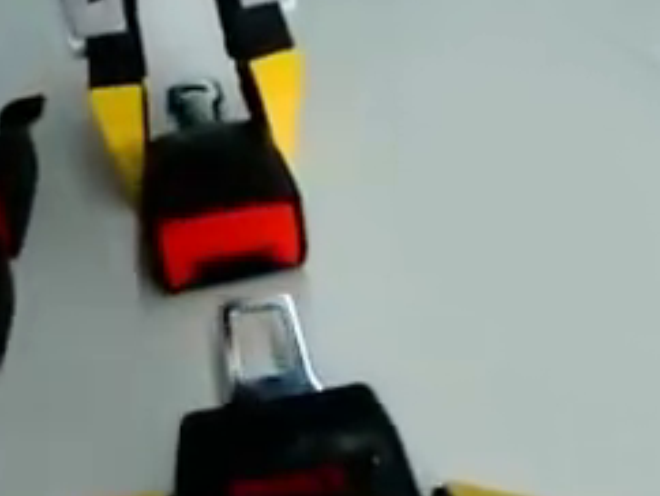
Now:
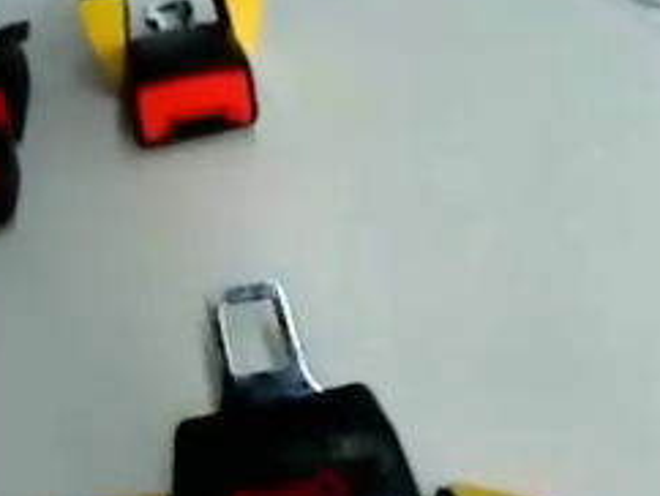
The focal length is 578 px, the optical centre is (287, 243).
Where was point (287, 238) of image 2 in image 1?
hidden
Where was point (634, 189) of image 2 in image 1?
out of view
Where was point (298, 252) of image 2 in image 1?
hidden
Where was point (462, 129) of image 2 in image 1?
[534, 261]
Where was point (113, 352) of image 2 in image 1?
out of view
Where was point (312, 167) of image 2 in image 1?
[359, 314]
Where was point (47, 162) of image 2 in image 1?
[47, 282]
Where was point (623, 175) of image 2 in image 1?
out of view
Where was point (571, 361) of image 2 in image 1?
out of view
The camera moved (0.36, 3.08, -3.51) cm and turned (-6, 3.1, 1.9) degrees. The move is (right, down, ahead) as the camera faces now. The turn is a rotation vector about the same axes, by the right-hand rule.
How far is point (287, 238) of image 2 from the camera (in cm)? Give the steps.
Same point in image 1: hidden, so can't triangulate
Estimated depth ~ 18.8 cm
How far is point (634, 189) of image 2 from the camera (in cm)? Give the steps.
Same point in image 1: out of view, so can't triangulate
Estimated depth ~ 20.1 cm
